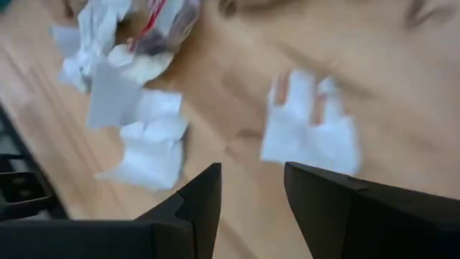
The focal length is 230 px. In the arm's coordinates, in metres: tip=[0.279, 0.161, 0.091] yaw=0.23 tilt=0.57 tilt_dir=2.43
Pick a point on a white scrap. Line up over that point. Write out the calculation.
White scrap: at (309, 129)
Spot straight below the gripper: (284, 162)
Error right in the picture ≈ 0.023 m
Error up in the picture ≈ 0.028 m
Picture right, in the arm's axes = (cos(yaw), sin(yaw)) = (cos(0.23), sin(0.23)) = (0.974, 0.228)
Picture up, in the arm's axes = (-sin(yaw), cos(yaw)) = (-0.228, 0.974)
Move = error right × picture right + error up × picture up = 0.023 × (0.974, 0.228) + 0.028 × (-0.228, 0.974) = (0.016, 0.033) m
Goal = tip + move = (0.279, 0.161) + (0.016, 0.033) = (0.295, 0.194) m
Distance to move = √(0.016² + 0.033²) = 0.037 m
Lined up to begin with (within 0.02 m)? 0.037 ≥ 0.02, so no
